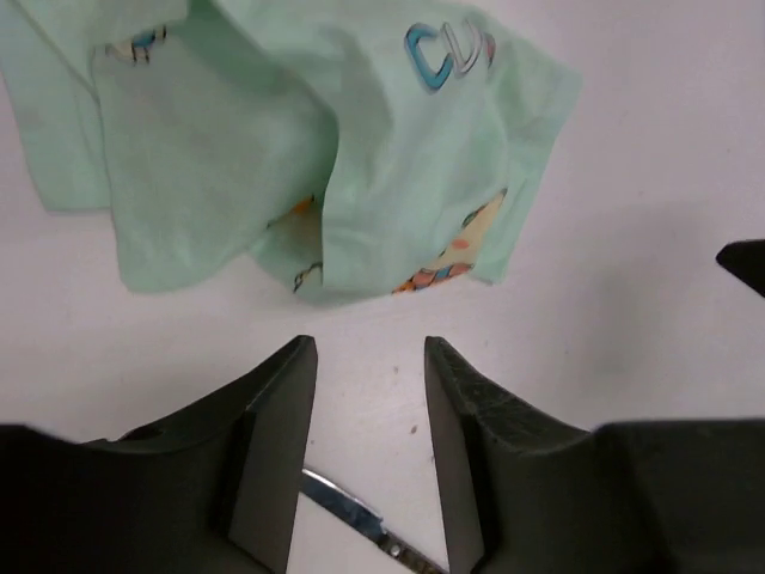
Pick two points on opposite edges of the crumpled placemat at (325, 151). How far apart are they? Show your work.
Actual size ≈ 31.6 cm
Opposite edges: (24, 151), (551, 151)
Apparent size = 551 - 24 = 527 px
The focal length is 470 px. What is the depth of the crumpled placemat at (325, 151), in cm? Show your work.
Depth = focal length * actual size / apparent size = 470 * 31.6 / 527 = 28.2 cm
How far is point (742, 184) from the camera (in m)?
0.372
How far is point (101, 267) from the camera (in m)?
0.260
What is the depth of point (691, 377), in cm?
38.5
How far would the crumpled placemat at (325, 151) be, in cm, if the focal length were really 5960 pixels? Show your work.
Depth = focal length * actual size / apparent size = 5960 * 31.6 / 527 = 357.4 cm
